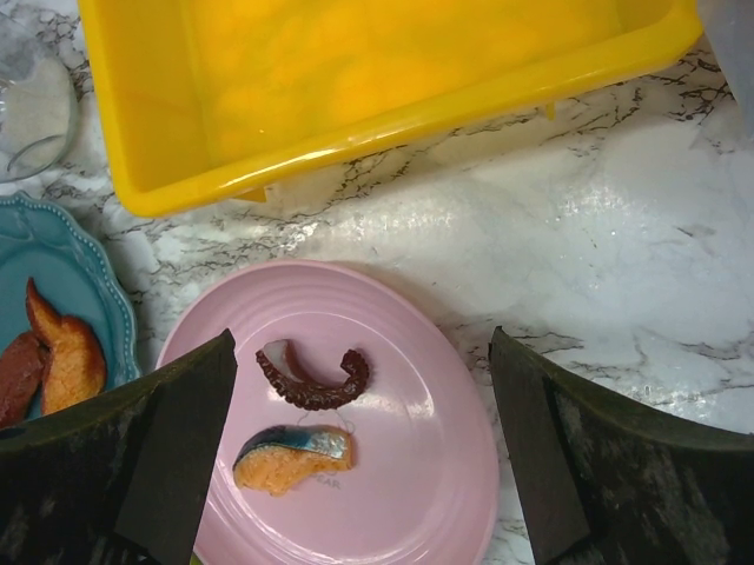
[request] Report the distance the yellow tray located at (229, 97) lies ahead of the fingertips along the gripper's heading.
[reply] 173 mm
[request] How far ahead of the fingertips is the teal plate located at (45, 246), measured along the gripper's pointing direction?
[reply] 142 mm
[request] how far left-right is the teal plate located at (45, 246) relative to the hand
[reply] left by 221 mm
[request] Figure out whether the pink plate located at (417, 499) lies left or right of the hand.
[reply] right
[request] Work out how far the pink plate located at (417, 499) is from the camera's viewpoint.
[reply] 244 mm
